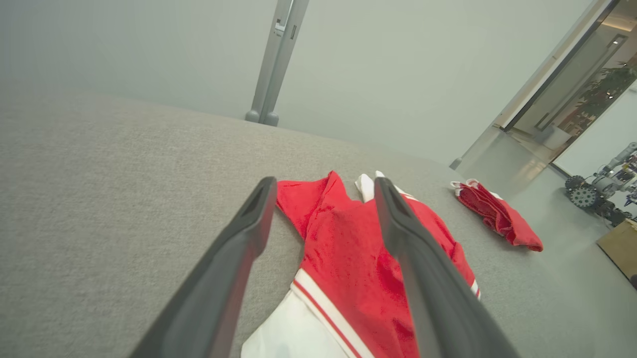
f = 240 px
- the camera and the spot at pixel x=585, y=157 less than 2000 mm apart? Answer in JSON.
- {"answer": false}
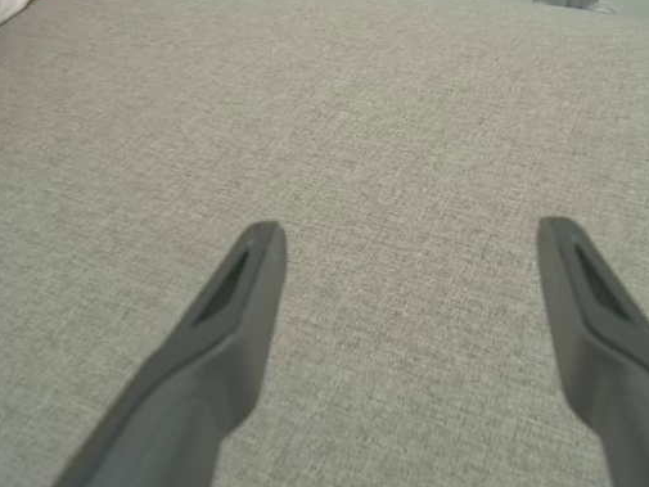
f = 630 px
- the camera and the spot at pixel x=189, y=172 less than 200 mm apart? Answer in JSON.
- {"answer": false}
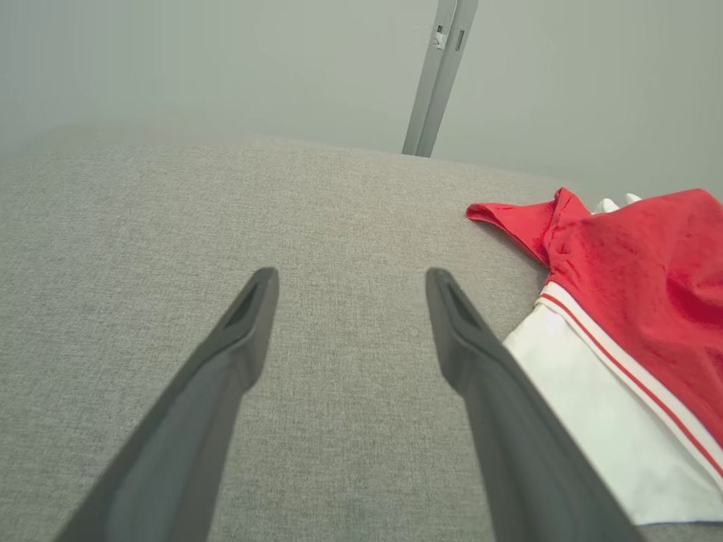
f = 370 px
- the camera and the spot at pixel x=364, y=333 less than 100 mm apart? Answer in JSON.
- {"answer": false}
